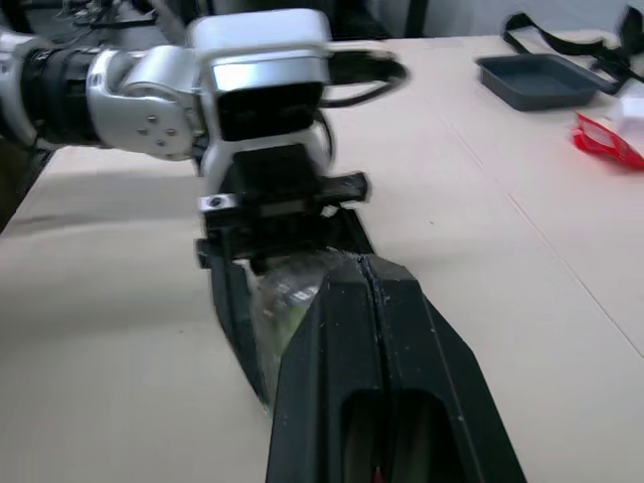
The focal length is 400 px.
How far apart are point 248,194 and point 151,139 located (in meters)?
0.118

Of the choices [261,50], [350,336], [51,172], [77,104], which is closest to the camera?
[350,336]

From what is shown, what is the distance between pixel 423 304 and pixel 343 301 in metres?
0.014

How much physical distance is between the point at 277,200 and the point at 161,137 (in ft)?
0.393

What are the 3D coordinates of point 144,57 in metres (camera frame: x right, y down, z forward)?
(-0.114, -0.117, 0.248)

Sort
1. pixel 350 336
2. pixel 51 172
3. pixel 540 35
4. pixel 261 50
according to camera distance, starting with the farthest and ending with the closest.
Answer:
1. pixel 540 35
2. pixel 51 172
3. pixel 261 50
4. pixel 350 336

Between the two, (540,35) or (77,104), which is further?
(540,35)

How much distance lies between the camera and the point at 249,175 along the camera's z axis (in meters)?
0.176

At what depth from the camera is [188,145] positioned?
24.8 centimetres

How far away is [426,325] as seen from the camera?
2.62 inches

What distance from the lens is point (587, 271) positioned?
11.66 inches

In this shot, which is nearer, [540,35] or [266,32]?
[266,32]

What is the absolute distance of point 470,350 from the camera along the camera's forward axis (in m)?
0.067

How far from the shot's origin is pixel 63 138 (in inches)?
10.13

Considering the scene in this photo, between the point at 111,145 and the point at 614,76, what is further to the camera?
the point at 614,76

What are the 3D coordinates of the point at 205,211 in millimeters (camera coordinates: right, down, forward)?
(-51, -13, 169)

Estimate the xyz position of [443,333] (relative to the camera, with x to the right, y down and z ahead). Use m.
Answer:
(0.021, 0.016, 0.068)

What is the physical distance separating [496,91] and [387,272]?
52.0 cm

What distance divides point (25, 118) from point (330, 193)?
21.2 cm

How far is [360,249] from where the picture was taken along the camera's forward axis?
0.607 feet

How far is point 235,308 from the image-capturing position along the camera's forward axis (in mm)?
165

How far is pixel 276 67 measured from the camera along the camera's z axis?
0.139m

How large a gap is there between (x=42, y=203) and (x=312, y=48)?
33.2 cm
